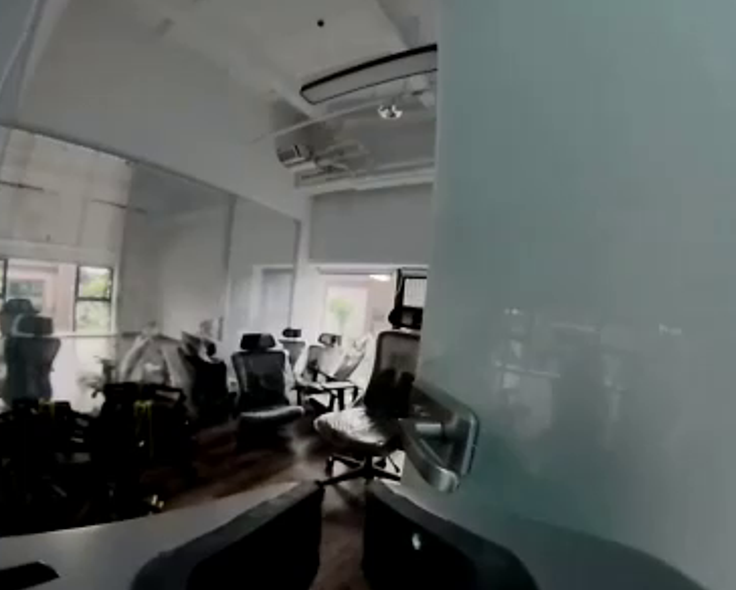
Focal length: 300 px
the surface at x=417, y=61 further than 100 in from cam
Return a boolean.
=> False
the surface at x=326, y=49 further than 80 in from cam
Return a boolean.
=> True
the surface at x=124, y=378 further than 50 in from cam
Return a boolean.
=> True
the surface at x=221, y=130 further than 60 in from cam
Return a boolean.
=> True
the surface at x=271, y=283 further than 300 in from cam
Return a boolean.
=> False
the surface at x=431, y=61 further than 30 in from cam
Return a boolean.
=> True
